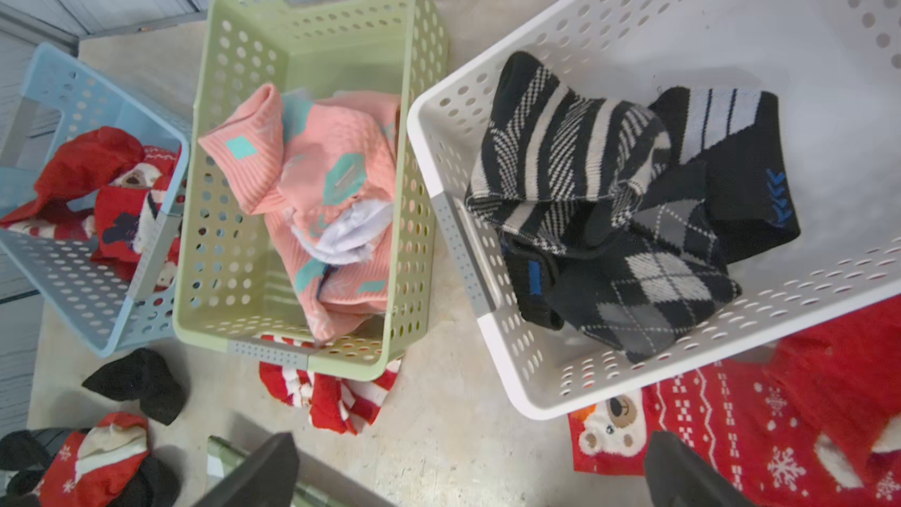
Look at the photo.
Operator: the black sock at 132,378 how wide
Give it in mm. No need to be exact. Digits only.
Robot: 61
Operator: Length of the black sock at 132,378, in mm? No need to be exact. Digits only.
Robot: 96
